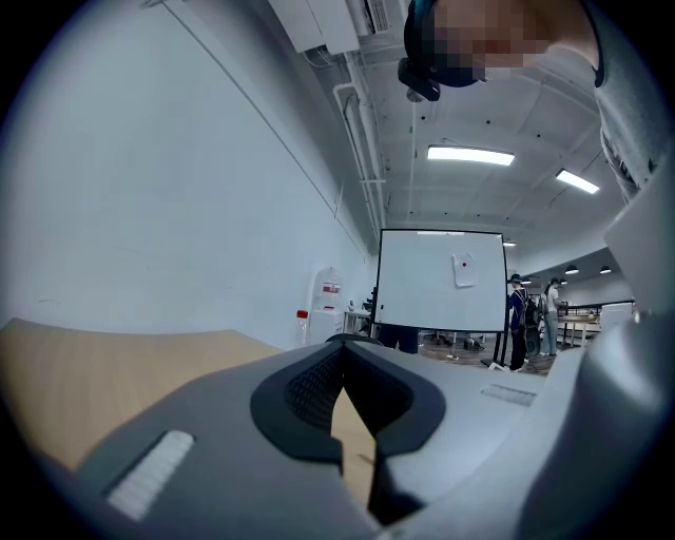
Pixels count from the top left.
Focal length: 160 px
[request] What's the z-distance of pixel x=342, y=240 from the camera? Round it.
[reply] 234 centimeters
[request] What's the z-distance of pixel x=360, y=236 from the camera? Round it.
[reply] 331 centimeters
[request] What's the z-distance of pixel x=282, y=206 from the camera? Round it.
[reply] 109 centimeters
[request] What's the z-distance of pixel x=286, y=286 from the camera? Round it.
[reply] 122 centimeters
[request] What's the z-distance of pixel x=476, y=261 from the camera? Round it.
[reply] 106 centimeters
